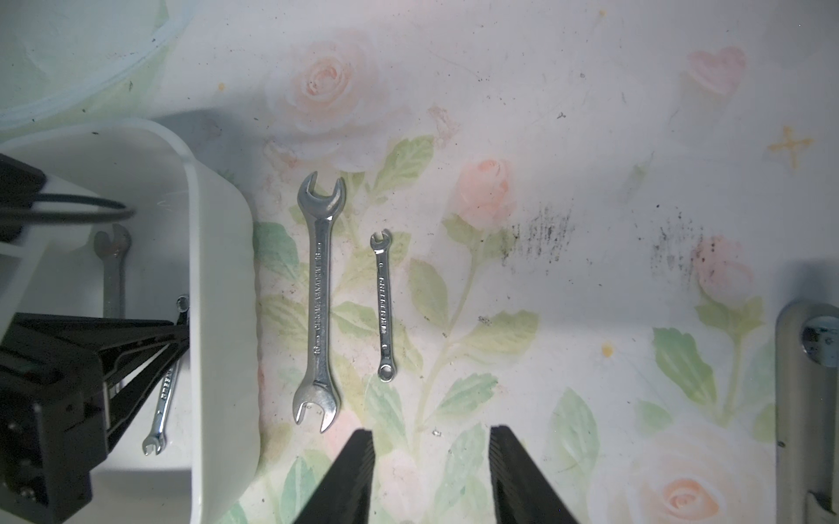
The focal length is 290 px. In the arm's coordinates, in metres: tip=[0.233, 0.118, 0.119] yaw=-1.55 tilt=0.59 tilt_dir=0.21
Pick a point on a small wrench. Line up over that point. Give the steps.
Small wrench: pixel (380, 246)
Going straight down, the gripper lands at: (443, 367)
Error right in the image ≈ -0.046 m
Error up in the image ≈ 0.080 m
Image right, in the arm's axes = (cos(yaw), sin(yaw)) = (cos(-1.55), sin(-1.55)) = (0.021, -1.000)
Image up, in the arm's axes = (-sin(yaw), cos(yaw)) = (1.000, 0.021)
Move = error right * image right + error up * image up = -0.046 * (0.021, -1.000) + 0.080 * (1.000, 0.021) = (0.079, 0.048) m
Goal = tip + move = (0.233, 0.118) + (0.079, 0.048) = (0.312, 0.166) m
Distance to move = sqrt(0.079^2 + 0.048^2) = 0.092 m
Lined up already (within 0.02 m)? 0.092 >= 0.02, so no
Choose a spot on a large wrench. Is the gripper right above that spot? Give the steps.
Large wrench: pixel (321, 208)
Going straight down, the gripper lands at: (443, 367)
Error right in the image ≈ -0.090 m
Error up in the image ≈ 0.106 m
Image right, in the arm's axes = (cos(yaw), sin(yaw)) = (cos(-1.55), sin(-1.55)) = (0.021, -1.000)
Image up, in the arm's axes = (-sin(yaw), cos(yaw)) = (1.000, 0.021)
Move = error right * image right + error up * image up = -0.090 * (0.021, -1.000) + 0.106 * (1.000, 0.021) = (0.104, 0.092) m
Goal = tip + move = (0.233, 0.118) + (0.104, 0.092) = (0.337, 0.210) m
Distance to move = sqrt(0.104^2 + 0.092^2) = 0.139 m
Lined up (within 0.02 m)? 0.139 >= 0.02, so no
